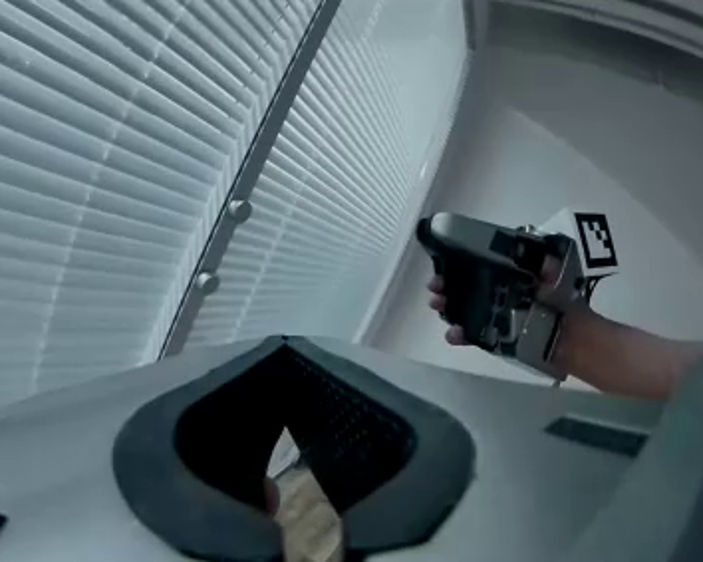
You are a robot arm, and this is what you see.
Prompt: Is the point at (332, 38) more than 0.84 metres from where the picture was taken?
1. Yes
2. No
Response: 2. No

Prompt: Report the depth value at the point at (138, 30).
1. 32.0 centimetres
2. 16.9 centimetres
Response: 2. 16.9 centimetres

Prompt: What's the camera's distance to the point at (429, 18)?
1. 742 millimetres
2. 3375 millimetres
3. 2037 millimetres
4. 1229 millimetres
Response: 1. 742 millimetres

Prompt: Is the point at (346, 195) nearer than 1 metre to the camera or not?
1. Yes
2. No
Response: 1. Yes

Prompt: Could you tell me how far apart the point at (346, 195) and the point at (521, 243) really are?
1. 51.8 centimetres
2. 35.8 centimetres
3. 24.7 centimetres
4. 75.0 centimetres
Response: 1. 51.8 centimetres

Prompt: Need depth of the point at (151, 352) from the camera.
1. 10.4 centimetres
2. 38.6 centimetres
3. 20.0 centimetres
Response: 2. 38.6 centimetres

